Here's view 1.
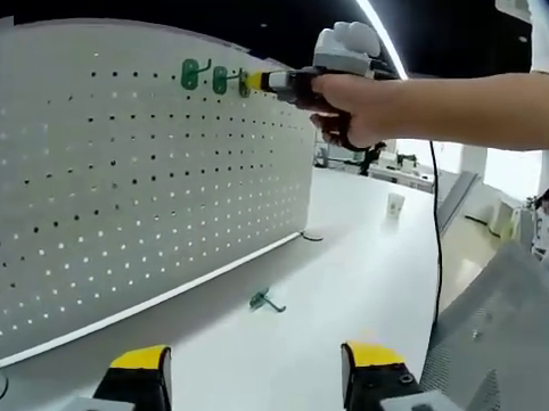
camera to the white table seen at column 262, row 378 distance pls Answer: Around 20.6 cm
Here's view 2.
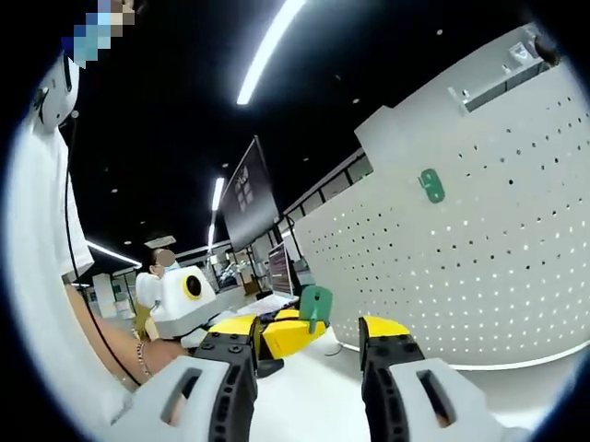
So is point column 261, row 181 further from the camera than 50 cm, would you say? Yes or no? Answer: Yes
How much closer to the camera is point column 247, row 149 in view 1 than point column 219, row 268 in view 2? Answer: 426.9 cm
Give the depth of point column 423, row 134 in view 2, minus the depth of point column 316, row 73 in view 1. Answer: 190.8 cm
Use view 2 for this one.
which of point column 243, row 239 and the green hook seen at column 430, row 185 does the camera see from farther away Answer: Point column 243, row 239
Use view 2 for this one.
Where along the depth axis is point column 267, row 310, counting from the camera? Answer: Around 74.6 cm
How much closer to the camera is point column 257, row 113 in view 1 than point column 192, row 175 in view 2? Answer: 229.9 cm
